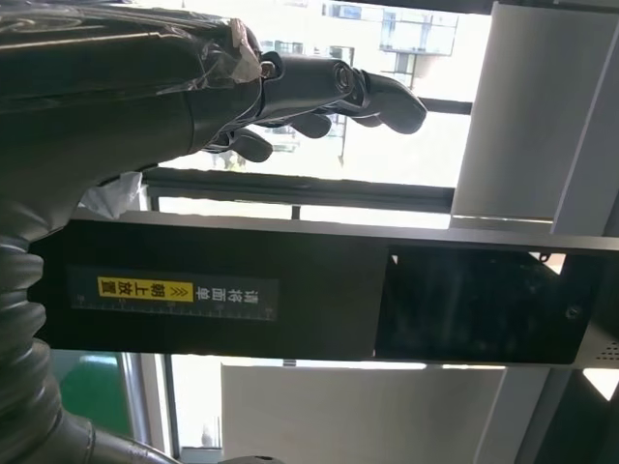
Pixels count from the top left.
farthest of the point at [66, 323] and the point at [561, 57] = point at [561, 57]
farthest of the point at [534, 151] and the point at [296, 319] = point at [534, 151]
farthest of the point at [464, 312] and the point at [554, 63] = point at [554, 63]
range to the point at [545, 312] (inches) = 17.4
